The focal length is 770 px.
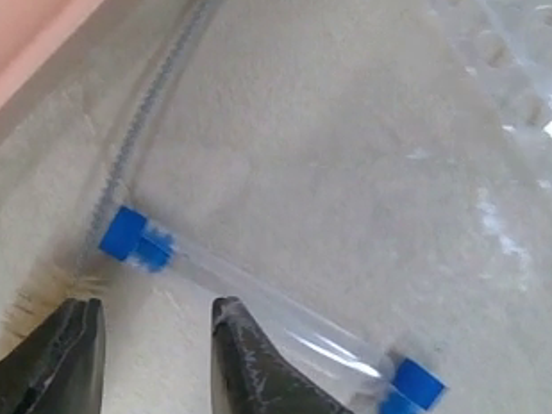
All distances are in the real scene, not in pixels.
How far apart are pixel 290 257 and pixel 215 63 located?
0.055 meters

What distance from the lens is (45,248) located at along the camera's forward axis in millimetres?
194

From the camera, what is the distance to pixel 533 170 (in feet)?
0.705

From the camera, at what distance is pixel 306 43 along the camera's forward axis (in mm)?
202

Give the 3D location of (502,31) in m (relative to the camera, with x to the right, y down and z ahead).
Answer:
(0.059, -0.047, 0.209)

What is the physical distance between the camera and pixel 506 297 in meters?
0.217

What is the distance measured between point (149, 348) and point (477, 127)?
10.6 centimetres

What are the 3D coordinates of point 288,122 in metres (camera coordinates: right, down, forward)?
(0.002, -0.022, 0.203)

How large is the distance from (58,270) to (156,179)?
3.5 cm

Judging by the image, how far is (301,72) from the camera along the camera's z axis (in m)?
0.202

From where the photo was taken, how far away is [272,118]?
20.2cm

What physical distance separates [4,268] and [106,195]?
3.2cm

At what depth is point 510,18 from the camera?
0.686 ft

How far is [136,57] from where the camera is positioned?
0.194 m

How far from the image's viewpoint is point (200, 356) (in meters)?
0.204

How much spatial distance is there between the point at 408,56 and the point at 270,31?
37mm

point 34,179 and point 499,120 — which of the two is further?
point 499,120

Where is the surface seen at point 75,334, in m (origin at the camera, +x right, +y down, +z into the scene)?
(-0.031, 0.020, 0.117)

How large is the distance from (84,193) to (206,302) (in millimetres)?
43
